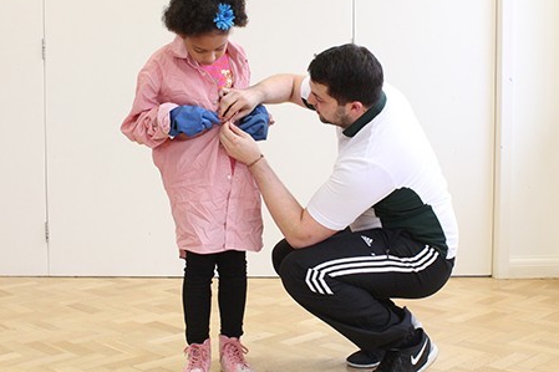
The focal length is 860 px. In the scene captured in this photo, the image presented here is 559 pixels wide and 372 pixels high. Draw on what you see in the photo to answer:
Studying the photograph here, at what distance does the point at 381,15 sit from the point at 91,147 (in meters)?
1.46

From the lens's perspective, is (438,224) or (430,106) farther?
(430,106)

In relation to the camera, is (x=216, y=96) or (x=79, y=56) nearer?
(x=216, y=96)

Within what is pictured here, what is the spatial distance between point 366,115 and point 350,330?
1.85 feet

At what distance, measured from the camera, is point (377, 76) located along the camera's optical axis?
2159mm

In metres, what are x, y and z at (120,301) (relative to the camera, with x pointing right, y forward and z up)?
(-0.64, 3.45, -0.46)

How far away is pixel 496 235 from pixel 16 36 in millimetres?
2373

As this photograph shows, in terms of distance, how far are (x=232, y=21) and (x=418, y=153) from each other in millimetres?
587

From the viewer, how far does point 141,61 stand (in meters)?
3.92

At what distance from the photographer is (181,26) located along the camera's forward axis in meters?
2.15

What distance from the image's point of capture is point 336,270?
2224 mm

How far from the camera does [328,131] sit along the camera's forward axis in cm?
397

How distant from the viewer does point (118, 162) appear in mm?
3968

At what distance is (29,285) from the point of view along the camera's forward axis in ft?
12.4

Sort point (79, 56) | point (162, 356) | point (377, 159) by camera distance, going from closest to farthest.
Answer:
1. point (377, 159)
2. point (162, 356)
3. point (79, 56)

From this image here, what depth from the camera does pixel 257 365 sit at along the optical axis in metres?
2.54

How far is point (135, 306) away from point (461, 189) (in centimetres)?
158

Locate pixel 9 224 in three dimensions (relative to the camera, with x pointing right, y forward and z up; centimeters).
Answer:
(-125, 401, -18)

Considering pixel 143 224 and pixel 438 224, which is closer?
pixel 438 224

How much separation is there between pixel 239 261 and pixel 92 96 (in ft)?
6.07

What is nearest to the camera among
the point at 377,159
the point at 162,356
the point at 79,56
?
the point at 377,159

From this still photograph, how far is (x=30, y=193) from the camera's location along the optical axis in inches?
157

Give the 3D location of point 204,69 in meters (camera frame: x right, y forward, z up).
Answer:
(-0.20, 2.29, 0.31)
